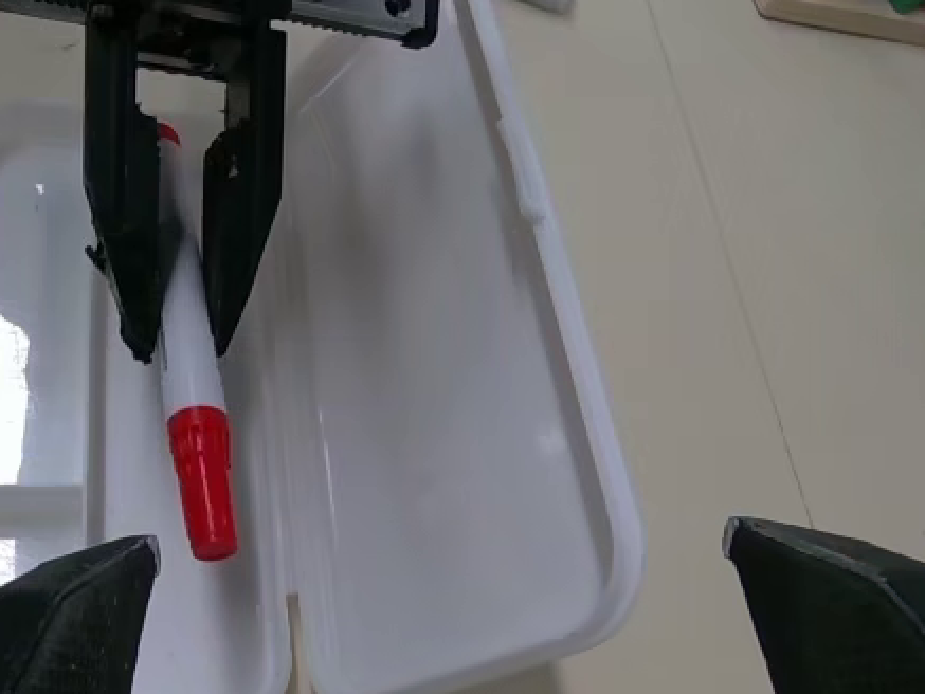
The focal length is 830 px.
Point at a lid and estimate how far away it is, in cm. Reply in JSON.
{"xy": [430, 481], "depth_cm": 18.7}
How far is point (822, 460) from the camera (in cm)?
30.0
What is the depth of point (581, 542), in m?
0.151
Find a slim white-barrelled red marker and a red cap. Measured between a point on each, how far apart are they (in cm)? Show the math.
Slim white-barrelled red marker: pixel (191, 379), depth ≈ 18.2 cm
Red cap: pixel (200, 432), depth ≈ 17.7 cm
Difference in the image plane ≈ 1.2 cm
Depth difference = 18.2 - 17.7 = 0.5 cm
Straight-line distance = √(difference in the image plane² + depth difference²) = √(1.2² + 0.5²) = 1.3 cm
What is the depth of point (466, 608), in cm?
17.0
